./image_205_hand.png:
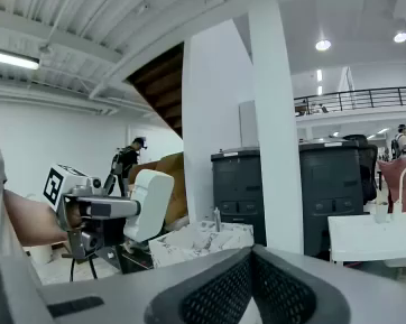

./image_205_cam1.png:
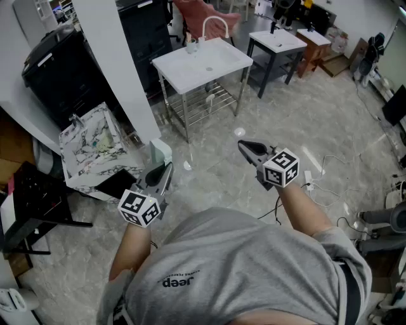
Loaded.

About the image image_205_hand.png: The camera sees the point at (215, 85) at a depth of 198.5 centimeters.
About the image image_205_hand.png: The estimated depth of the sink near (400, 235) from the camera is 44.4 centimeters.
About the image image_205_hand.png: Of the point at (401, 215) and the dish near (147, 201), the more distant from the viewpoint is the point at (401, 215).
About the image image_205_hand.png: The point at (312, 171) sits 101.7 centimeters from the camera.
